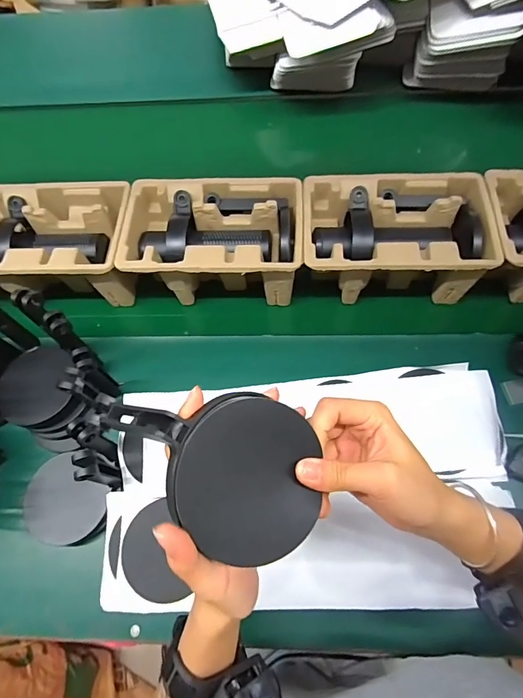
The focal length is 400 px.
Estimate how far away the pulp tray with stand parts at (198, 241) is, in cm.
54.4
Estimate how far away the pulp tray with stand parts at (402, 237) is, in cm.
52.7
